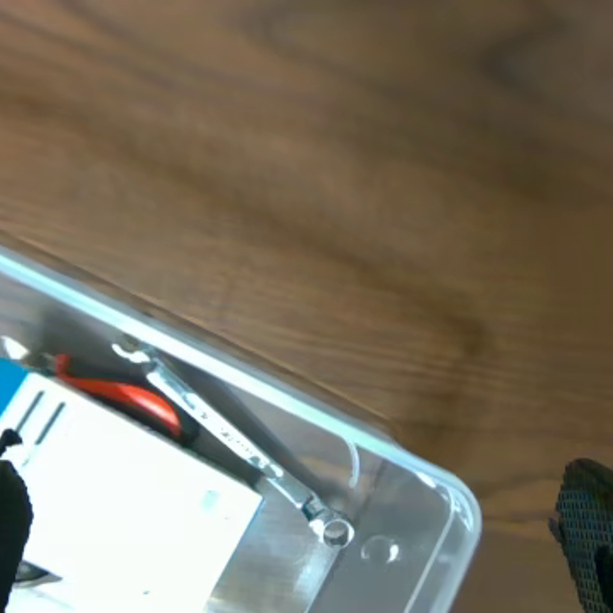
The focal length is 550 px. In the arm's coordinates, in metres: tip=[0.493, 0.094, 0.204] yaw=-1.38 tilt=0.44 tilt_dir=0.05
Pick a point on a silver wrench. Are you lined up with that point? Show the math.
Silver wrench: pixel (329, 521)
Going straight down, the gripper lands at: (269, 397)
Gap right in the image ≈ 0.036 m
Gap up in the image ≈ -0.086 m
Image right, in the arm's axes = (cos(yaw), sin(yaw)) = (cos(-1.38), sin(-1.38)) = (0.190, -0.982)
Image up, in the arm's axes = (-sin(yaw), cos(yaw)) = (0.982, 0.190)
Move = gap right × image right + gap up × image up = 0.036 × (0.190, -0.982) + (-0.086) × (0.982, 0.190) = (-0.078, -0.052) m
Target = tip + move = (0.493, 0.094) + (-0.078, -0.052) = (0.415, 0.042) m
Distance to move = √((-0.078)² + (-0.052)²) = 0.094 m
Lined up (within 0.02 m)? 0.094 ≥ 0.02, so no
